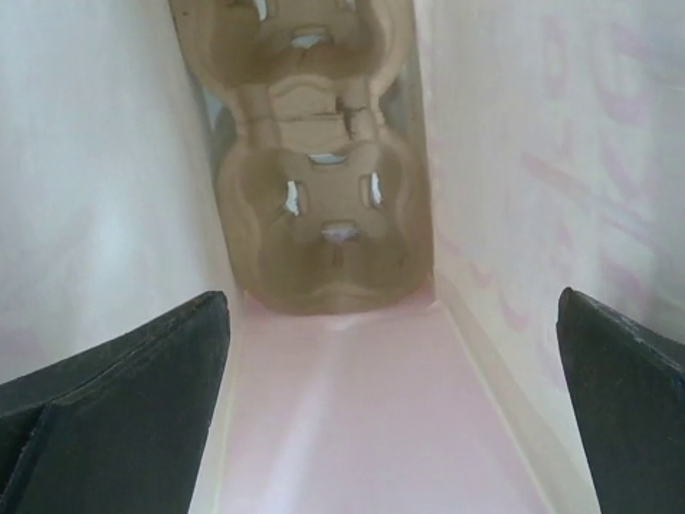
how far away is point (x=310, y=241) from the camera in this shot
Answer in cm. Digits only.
32.4
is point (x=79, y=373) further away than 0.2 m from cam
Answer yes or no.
No
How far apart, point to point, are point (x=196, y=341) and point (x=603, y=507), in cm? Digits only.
9.3
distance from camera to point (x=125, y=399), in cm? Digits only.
9.7
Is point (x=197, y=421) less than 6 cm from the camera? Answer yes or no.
No
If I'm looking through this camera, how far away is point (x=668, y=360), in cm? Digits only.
9.0
